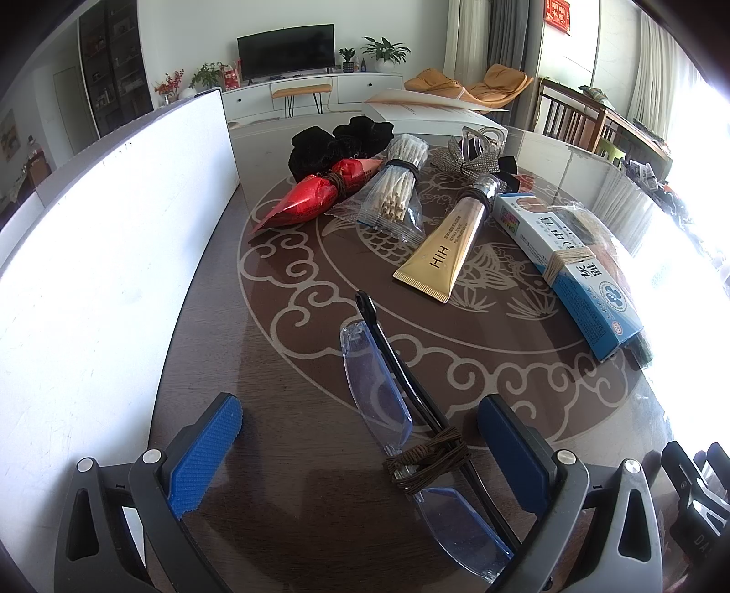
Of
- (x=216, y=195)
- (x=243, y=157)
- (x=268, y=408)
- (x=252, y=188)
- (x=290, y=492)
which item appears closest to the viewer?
(x=290, y=492)

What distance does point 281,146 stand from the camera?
296 millimetres

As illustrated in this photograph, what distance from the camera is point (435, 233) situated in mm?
167

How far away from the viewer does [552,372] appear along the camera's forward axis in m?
0.121

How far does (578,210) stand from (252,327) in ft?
0.998

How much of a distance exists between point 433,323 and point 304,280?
7.5 cm

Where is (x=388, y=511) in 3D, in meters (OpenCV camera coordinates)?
(0.012, 0.075, 0.089)

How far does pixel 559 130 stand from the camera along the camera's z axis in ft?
4.656

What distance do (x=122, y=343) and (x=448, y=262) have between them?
0.570ft

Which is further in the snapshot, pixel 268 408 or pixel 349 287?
pixel 349 287

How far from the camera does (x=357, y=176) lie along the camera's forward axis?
19.6cm

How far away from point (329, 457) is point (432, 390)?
0.175 ft

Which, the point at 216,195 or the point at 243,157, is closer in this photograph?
the point at 216,195

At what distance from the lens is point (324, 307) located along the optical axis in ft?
0.479

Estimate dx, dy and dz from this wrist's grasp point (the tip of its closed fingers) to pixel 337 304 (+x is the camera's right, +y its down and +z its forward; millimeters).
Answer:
(-10, -41, 17)

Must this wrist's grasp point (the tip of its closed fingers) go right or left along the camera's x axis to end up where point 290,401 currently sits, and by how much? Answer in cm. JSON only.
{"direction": "left", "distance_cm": 2.9}

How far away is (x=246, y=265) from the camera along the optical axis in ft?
0.545

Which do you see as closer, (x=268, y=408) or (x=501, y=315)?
(x=268, y=408)

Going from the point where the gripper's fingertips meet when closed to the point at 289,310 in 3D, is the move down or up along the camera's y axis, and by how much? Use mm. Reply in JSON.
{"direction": "up", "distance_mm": 38}

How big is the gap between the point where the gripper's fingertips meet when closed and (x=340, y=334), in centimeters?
2.8

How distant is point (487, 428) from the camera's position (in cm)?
9.8

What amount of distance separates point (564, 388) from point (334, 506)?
125 millimetres

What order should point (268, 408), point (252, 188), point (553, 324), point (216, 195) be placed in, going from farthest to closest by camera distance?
1. point (252, 188)
2. point (216, 195)
3. point (553, 324)
4. point (268, 408)

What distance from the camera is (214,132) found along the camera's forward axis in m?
0.175

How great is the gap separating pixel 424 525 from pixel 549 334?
121 millimetres

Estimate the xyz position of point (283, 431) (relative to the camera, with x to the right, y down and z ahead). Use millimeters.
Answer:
(-31, 48, 108)

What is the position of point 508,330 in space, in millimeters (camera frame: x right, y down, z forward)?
(82, 7, 137)
